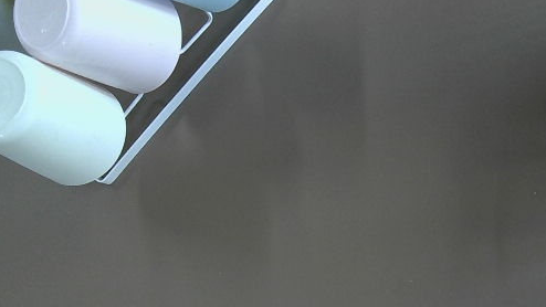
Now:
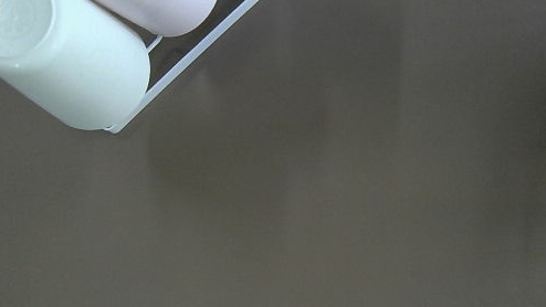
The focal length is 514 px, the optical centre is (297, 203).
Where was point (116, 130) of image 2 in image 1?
[109, 181]
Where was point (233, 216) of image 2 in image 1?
[221, 250]
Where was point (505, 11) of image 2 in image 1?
[457, 32]
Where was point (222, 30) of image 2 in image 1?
[198, 79]
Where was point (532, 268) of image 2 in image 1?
[509, 274]
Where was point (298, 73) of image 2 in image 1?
[270, 111]
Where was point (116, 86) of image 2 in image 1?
[93, 143]
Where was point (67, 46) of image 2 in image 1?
[42, 115]
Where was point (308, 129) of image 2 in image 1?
[284, 162]
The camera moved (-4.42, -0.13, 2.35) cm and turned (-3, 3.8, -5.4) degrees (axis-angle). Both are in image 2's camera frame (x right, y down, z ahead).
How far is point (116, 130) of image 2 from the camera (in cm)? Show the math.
Match in image 1: (109, 181)
Lens distortion: small
Without the rotation = (109, 181) rotated by (3, -3.8, 5.4) degrees = (73, 133)
Disparity in x = 73 - 116 = -43 px
Pixels from centre = 73 - 297 = -224 px
Depth = (focal length * move right - pixels from centre * move ahead) / disparity = (514 * (-4.42) - (-224) * 2.35) / (-43) = (-2271.88 - (-526.4)) / (-43) = -1745.48 / (-43) = 40.6 cm
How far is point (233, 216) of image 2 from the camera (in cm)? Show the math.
Match in image 1: (221, 250)
Lens distortion: small
Without the rotation = (221, 250) rotated by (3, -3.8, 5.4) degrees = (183, 214)
Disparity in x = 183 - 233 = -50 px
Pixels from centre = 183 - 297 = -114 px
Depth = (focal length * move right - pixels from centre * move ahead) / disparity = (514 * (-4.42) - (-114) * 2.35) / (-50) = (-2271.88 - (-267.9)) / (-50) = -2003.98 / (-50) = 40.1 cm
